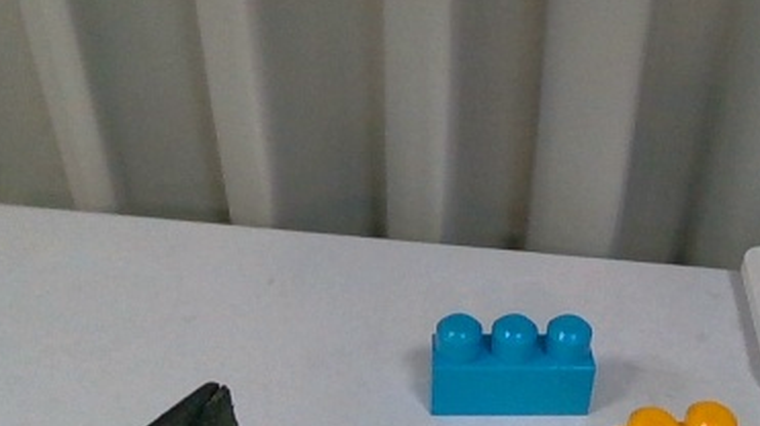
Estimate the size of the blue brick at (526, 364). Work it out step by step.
Real size ≈ 9.5 cm
Edges: (433, 364), (595, 364)
Size in the image = 595 − 433 = 162 px
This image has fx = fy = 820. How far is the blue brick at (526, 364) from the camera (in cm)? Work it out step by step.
Distance = focal length × real size ÷ size in the image = 820 × 9.5 ÷ 162 = 48.1 cm
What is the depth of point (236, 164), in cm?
68.7
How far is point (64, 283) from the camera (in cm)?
59.4
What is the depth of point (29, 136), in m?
0.714
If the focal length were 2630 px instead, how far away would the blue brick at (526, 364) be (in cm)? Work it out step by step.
Distance = focal length × real size ÷ size in the image = 2630 × 9.5 ÷ 162 = 154.2 cm
